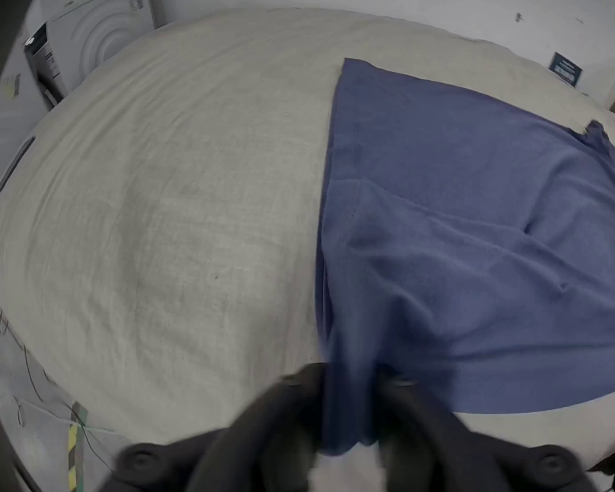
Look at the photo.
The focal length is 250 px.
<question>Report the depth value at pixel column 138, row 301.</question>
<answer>134 mm</answer>
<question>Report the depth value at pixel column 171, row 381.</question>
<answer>111 mm</answer>
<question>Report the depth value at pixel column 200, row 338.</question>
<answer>122 mm</answer>
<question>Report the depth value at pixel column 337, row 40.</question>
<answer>347 mm</answer>
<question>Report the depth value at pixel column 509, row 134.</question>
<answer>227 mm</answer>
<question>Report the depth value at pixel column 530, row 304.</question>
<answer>127 mm</answer>
